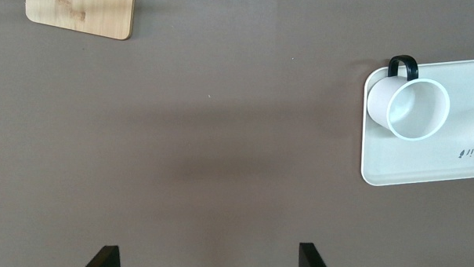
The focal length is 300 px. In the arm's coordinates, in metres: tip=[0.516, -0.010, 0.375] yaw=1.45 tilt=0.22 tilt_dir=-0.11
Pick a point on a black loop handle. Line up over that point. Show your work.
Black loop handle: pixel (410, 62)
Going straight down, the gripper lands at: (223, 106)
Gap right in the image ~ 0.282 m
Gap up in the image ~ 0.072 m
Image right, in the arm's axes = (cos(yaw), sin(yaw)) = (cos(1.45), sin(1.45)) = (0.121, 0.993)
Image up, in the arm's axes = (-sin(yaw), cos(yaw)) = (-0.993, 0.121)
Move = gap right * image right + gap up * image up = 0.282 * (0.121, 0.993) + 0.072 * (-0.993, 0.121) = (-0.037, 0.289) m
Goal = tip + move = (0.516, -0.010) + (-0.037, 0.289) = (0.479, 0.279) m
Length of the move = sqrt((-0.037)**2 + 0.289**2) = 0.291 m
Lined up before the move (within 0.02 m)? 0.291 >= 0.02, so no
